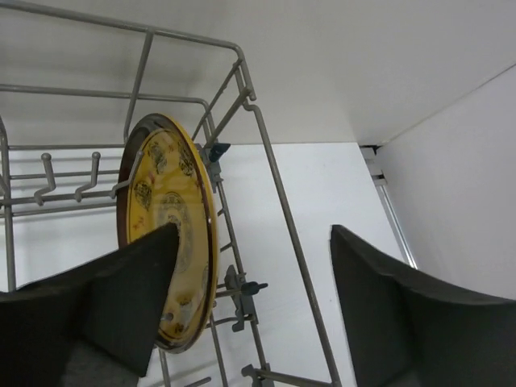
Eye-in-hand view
1. What sideways direction in this view does the dish rack seen at x=212, y=131 need to be moved for it to be in line with the gripper?
right
2. Answer left or right: which side of the yellow plate seen at x=169, y=189 is the hand on in the photo?
right
